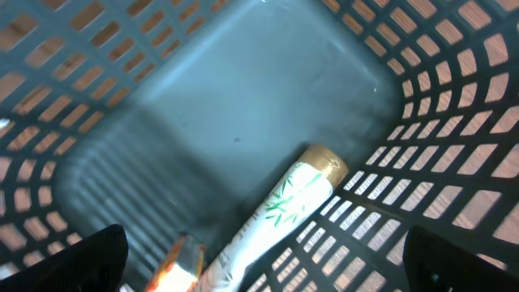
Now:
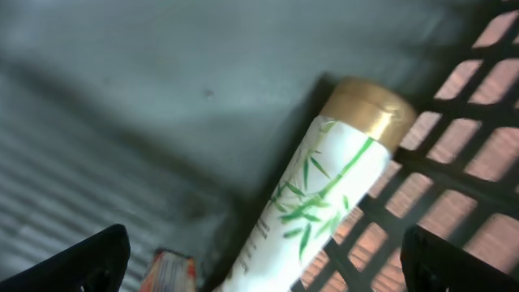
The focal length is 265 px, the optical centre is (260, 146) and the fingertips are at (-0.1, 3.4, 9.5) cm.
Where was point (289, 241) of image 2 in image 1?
[269, 220]
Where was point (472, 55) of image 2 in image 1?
[384, 144]
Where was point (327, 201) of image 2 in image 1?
[292, 202]
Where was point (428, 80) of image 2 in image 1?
[363, 155]
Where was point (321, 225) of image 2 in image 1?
[287, 216]
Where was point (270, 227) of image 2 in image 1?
[259, 214]
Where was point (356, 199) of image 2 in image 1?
[311, 208]
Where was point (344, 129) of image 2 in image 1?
[307, 167]
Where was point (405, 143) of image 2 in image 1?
[345, 186]
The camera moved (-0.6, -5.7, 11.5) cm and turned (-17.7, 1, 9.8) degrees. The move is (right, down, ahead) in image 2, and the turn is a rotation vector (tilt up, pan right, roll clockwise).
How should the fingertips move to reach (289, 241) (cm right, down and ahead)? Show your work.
In image 1: (269, 220)
Lens distortion: small
With the camera's turn undone = (269, 220) rotated by (17.7, -1, -9.8) degrees = (269, 135)
Parallax in y = 135 - 241 = -106 px
Pixels from centre = 135 - 146 = -11 px
Depth = (focal length × move down - pixels from centre × move ahead) / parallax = (265 × (-5.7) - (-11) × 11.5) / (-106) = (-1510.5 - (-126.5)) / (-106) = -1384 / (-106) = 13.1 cm
Right of the camera = (x - centre x) × depth / focal length = (289 - 260) × 13.1 / 265 = 1.4 cm
Down from the camera = (y - centre y) × depth / focal length = (241 - 146) × 13.1 / 265 = 4.7 cm
From the fingertips = (right, down, depth) - fingertips = (1.4, 4.7, 13.1) - (-0.1, 3.4, 9.5) = (1.5, 1.3, 3.6) cm
Would closing now pinch that exact spot? no
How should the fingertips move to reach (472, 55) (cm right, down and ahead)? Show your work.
In image 1: (384, 144)
Lens distortion: small
With the camera's turn undone = (384, 144) rotated by (17.7, -1, -9.8) degrees = (377, 37)
Parallax in x = 377 - 472 = -95 px
Pixels from centre = 377 - 260 = 117 px
Depth = (focal length × move right - pixels from centre × move ahead) / parallax = (265 × (-0.6) - 117 × 11.5) / (-95) = (-159 - 1345.5) / (-95) = -1504.5 / (-95) = 15.8 cm
Right of the camera ≈ 12.8 cm
Down from the camera ≈ -5.6 cm
From the fingertips = (right, down, depth) - fingertips = (12.8, -5.6, 15.8) - (-0.1, 3.4, 9.5) = (12.9, -9.0, 6.3) cm
Would closing now pinch that exact spot? no
